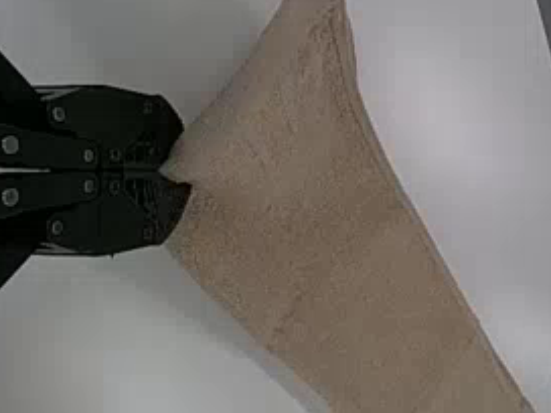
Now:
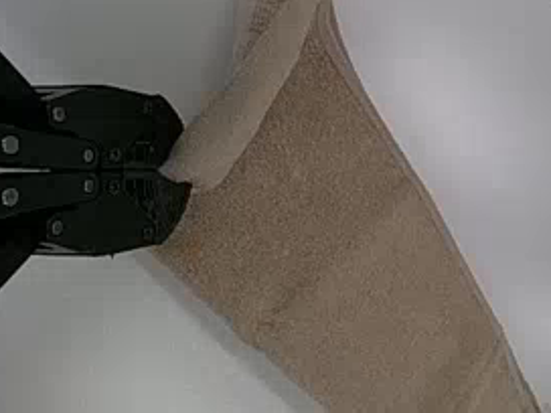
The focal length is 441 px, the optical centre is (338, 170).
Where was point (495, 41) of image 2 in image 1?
[487, 68]
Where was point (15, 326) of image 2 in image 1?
[37, 282]
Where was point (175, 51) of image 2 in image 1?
[203, 53]
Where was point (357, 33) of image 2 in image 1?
[365, 50]
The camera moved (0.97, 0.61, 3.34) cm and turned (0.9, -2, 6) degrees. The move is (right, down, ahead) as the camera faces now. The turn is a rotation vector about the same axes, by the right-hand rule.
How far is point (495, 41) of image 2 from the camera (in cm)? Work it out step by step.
Match in image 1: (487, 68)
Lens distortion: small
Corrected for the turn = (487, 68) rotated by (-0.9, 2, -6) degrees = (492, 58)
Parallax in y = 58 - 41 = 17 px
Pixels from centre = 58 - 170 = -112 px
Depth = (focal length × move down - pixels from centre × move ahead) / parallax = (441 × 0.61 - (-112) × 3.34) / 17 = (269.01 - (-374.08)) / 17 = 643.09 / 17 = 37.8 cm
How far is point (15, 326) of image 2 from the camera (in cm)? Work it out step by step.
Match in image 1: (37, 282)
Lens distortion: small
Corrected for the turn = (37, 282) rotated by (-0.9, 2, -6) degrees = (71, 316)
Parallax in x = 71 - 15 = 56 px
Pixels from centre = 71 - 338 = -267 px
Depth = (focal length × move right - pixels from centre × move ahead) / parallax = (441 × 0.97 - (-267) × 3.34) / 56 = (427.77 - (-891.78)) / 56 = 1319.55 / 56 = 23.6 cm
